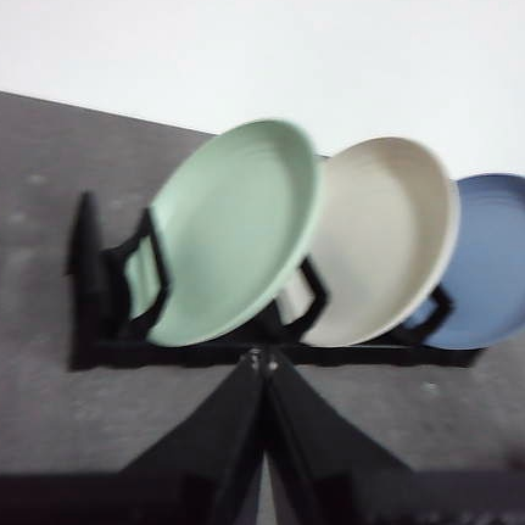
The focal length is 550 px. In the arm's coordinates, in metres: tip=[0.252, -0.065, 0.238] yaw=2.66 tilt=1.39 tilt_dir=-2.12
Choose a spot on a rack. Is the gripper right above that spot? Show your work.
Rack: at (91, 291)
Where the gripper would land: below the picture
Gap right in the picture ≈ -0.066 m
Gap up in the picture ≈ 0.200 m
Picture right, in the arm's axes = (cos(yaw), sin(yaw)) = (cos(2.66), sin(2.66)) = (-0.886, 0.463)
Picture up, in the arm's axes = (-sin(yaw), cos(yaw)) = (-0.463, -0.886)
Move = gap right × picture right + gap up × picture up = -0.066 × (-0.886, 0.463) + 0.200 × (-0.463, -0.886) = (-0.034, -0.208) m
Target = tip + move = (0.252, -0.065) + (-0.034, -0.208) = (0.218, -0.273) m
Length of the move = √((-0.034)² + (-0.208)²) = 0.211 m
Lined up (within 0.02 m)? 0.211 ≥ 0.02, so no
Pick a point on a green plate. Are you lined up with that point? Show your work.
Green plate: at (236, 229)
Where the gripper would land: below the picture
Gap right in the picture ≈ 0.022 m
Gap up in the picture ≈ 0.293 m
Picture right, in the arm's axes = (cos(yaw), sin(yaw)) = (cos(2.66), sin(2.66)) = (-0.886, 0.463)
Picture up, in the arm's axes = (-sin(yaw), cos(yaw)) = (-0.463, -0.886)
Move = gap right × picture right + gap up × picture up = 0.022 × (-0.886, 0.463) + 0.293 × (-0.463, -0.886) = (-0.155, -0.249) m
Target = tip + move = (0.252, -0.065) + (-0.155, -0.249) = (0.097, -0.314) m
Length of the move = √((-0.155)² + (-0.249)²) = 0.293 m
Lined up (within 0.02 m)? 0.293 ≥ 0.02, so no
